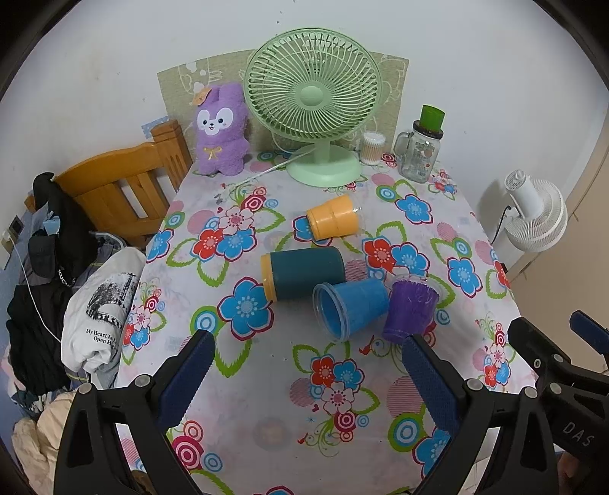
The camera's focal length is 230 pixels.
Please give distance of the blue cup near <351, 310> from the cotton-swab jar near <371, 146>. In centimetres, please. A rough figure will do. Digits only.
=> 42
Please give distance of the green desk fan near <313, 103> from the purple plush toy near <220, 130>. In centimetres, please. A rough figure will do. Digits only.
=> 25
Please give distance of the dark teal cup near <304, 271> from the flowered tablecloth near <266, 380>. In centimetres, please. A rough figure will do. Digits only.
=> 15
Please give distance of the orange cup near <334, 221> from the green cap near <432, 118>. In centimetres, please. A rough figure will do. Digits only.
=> 33
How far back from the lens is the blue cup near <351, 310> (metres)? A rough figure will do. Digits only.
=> 0.26
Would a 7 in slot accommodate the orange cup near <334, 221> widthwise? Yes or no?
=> Yes
